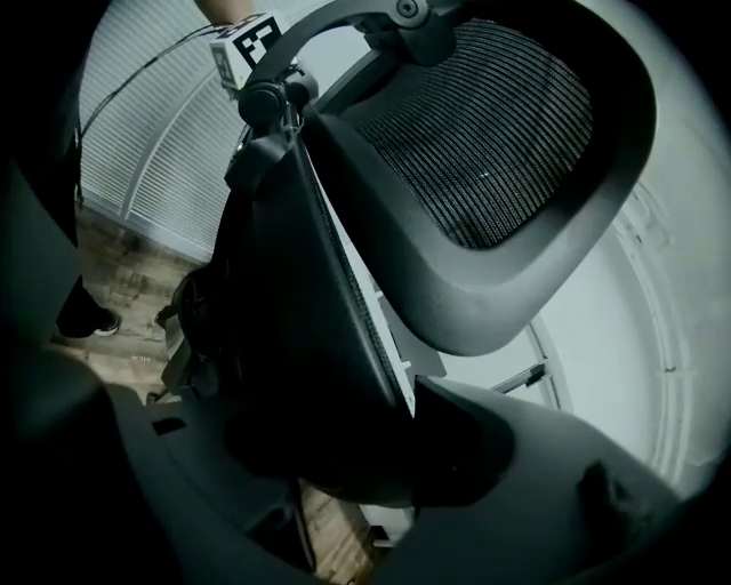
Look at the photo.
Please report the distance between the lens and the point at (406, 355). (in m) Return JSON.
Answer:
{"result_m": 1.149}
Between the point at (442, 359) and the point at (424, 351), how far is it in m? Return JSON.
Answer:
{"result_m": 0.246}
From where this photo was taken, how far away is the point at (424, 351) in m? Return JSON.
Answer:
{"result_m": 1.103}
